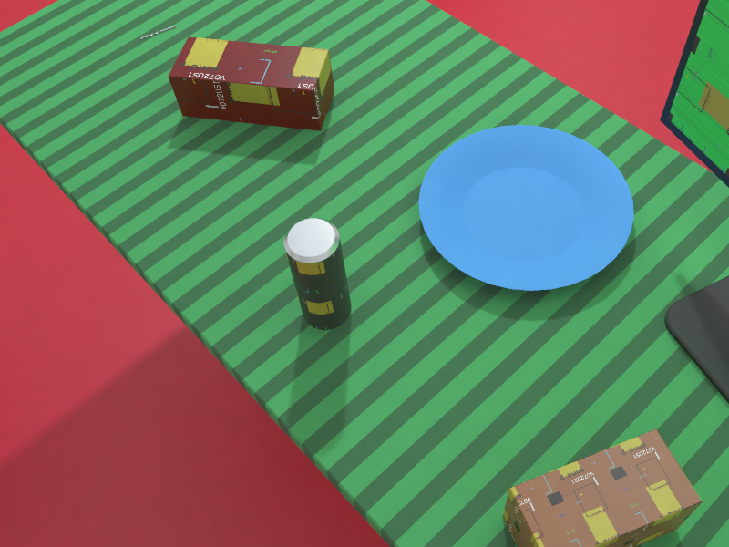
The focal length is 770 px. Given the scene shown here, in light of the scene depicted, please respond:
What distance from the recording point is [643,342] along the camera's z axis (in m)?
0.788

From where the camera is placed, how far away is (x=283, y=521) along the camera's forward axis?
140.6cm

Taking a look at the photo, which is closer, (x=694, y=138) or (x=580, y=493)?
(x=580, y=493)

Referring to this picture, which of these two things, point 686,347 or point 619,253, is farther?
point 619,253

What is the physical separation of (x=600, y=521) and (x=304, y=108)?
0.589m

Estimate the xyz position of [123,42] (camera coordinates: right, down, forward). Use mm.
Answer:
(-348, -333, 1115)

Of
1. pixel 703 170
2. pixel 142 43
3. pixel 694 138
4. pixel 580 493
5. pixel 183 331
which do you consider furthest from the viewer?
pixel 183 331

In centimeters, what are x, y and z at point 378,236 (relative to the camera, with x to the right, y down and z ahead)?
(1.6, -4.2, 88.7)

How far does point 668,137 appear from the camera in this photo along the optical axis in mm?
1850

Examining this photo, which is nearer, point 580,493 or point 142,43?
point 580,493

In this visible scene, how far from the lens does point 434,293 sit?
83.9cm

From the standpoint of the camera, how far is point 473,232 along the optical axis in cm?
87.5

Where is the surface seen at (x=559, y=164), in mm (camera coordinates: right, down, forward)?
(231, -129, 915)

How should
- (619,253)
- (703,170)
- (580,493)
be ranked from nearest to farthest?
(580,493), (619,253), (703,170)

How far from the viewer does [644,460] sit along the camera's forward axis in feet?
2.098

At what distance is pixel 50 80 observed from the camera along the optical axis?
1080 millimetres

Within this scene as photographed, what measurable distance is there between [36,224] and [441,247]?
1.325 metres

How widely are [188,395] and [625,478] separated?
1.094 m

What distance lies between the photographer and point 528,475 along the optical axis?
72.0 centimetres

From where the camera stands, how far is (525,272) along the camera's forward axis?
32.80 inches

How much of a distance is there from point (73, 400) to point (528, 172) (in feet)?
3.591

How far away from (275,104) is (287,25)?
0.204 metres

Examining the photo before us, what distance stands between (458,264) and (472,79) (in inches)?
12.31
